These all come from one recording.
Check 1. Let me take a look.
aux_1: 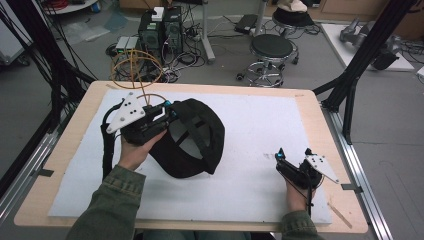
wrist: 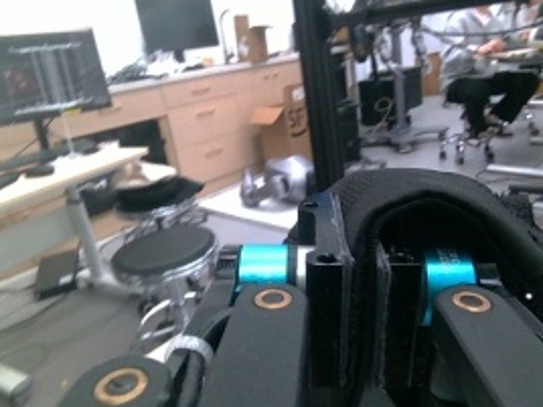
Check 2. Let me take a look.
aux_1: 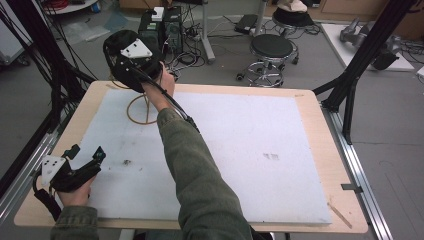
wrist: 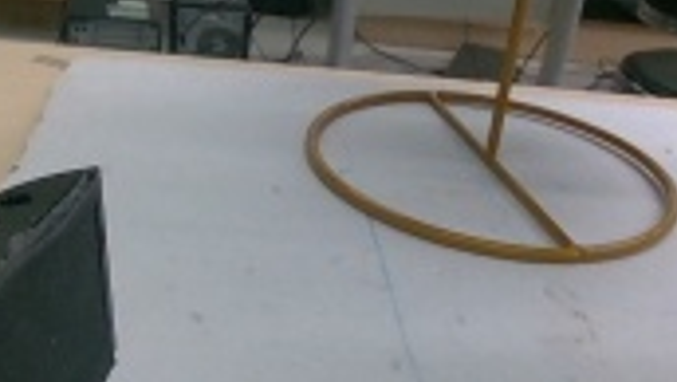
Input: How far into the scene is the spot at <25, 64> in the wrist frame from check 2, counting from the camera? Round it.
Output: Approx. 0.5 metres
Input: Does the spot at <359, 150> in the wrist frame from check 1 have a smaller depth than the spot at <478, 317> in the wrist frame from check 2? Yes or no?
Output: No
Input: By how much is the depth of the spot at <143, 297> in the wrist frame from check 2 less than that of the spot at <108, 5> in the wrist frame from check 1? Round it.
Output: 2.9 metres
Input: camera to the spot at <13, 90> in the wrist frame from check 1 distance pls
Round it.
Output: Approx. 1.7 metres
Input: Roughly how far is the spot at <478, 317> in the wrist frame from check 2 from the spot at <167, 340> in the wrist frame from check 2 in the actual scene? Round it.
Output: Approx. 0.1 metres
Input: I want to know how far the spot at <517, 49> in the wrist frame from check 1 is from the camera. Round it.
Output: Approx. 2.2 metres
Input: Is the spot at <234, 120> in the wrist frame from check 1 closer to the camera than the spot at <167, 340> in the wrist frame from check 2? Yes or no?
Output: No
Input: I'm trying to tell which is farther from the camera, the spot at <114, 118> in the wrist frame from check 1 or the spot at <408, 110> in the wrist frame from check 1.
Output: The spot at <408, 110> in the wrist frame from check 1
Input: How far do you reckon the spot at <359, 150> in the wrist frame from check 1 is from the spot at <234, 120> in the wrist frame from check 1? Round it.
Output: Approx. 1.1 metres
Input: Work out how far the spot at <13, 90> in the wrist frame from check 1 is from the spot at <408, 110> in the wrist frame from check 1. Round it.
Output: Approx. 3.5 metres
